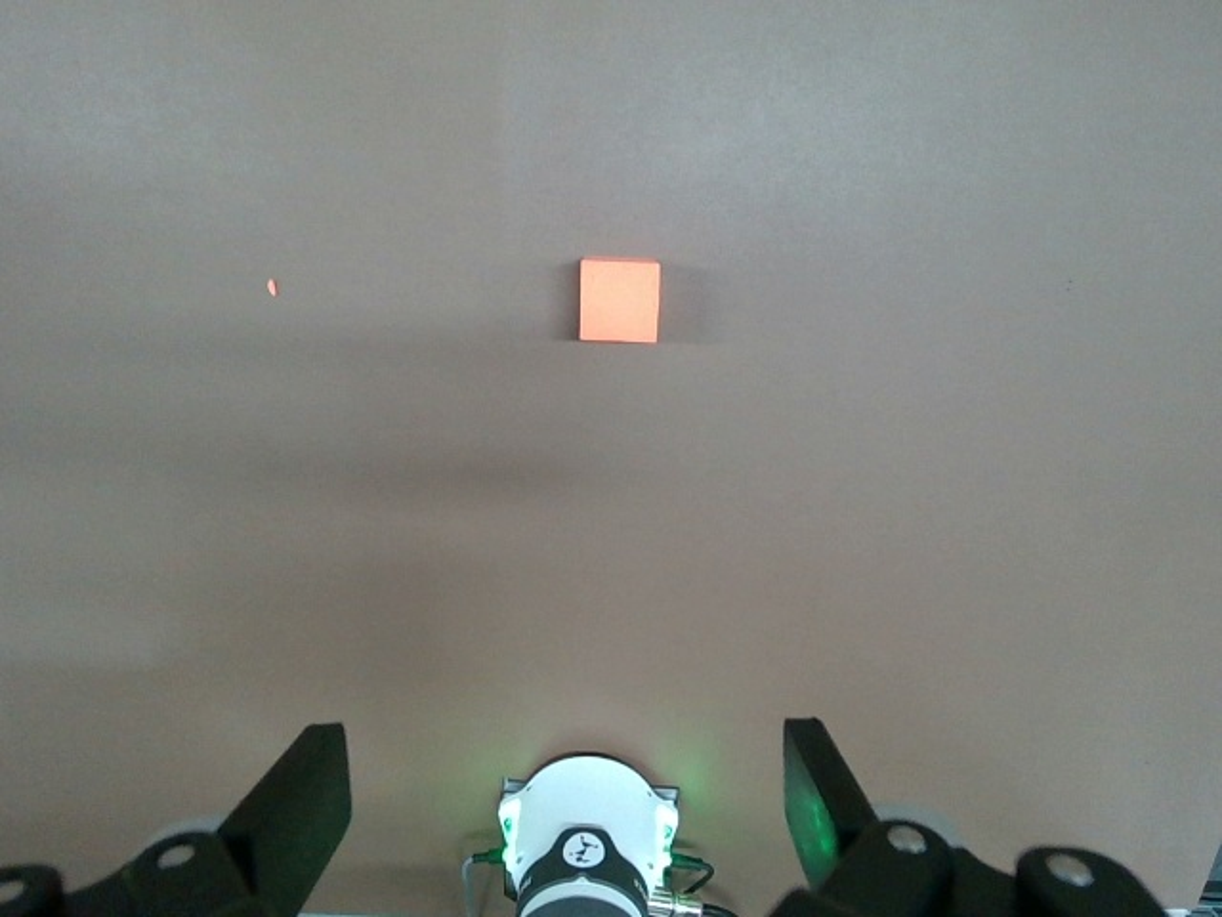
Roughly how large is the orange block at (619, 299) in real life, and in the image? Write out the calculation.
True size: about 6.3 cm
Endpoints: (618, 340), (621, 258)
Size in the image = sqrt((621 - 618)^2 + (340 - 258)^2) = 82 px
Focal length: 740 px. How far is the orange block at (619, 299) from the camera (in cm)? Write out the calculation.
Depth = focal length * true size / size in the image = 740 * 6.3 / 82 = 56.9 cm
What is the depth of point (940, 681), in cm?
72.7
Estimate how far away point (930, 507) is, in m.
0.671
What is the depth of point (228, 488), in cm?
68.5
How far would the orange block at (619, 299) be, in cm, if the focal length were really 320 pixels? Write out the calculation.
Depth = focal length * true size / size in the image = 320 * 6.3 / 82 = 24.6 cm
